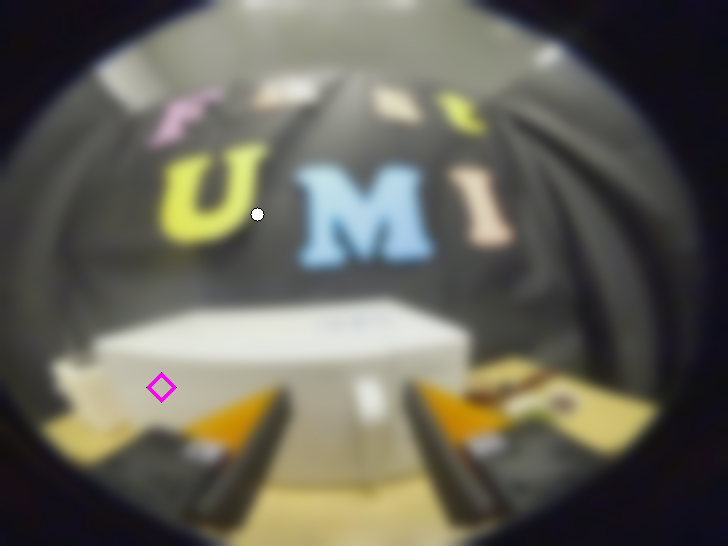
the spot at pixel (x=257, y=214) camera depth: 58.7 centimeters.
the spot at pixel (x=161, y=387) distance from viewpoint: 15.4 centimeters.
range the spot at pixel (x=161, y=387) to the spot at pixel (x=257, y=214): 54.0 centimeters.
